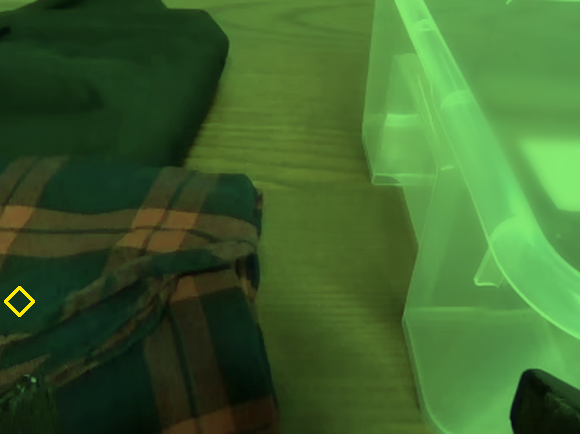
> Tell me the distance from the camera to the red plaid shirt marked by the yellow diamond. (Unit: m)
0.199
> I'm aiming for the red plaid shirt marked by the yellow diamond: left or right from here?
left
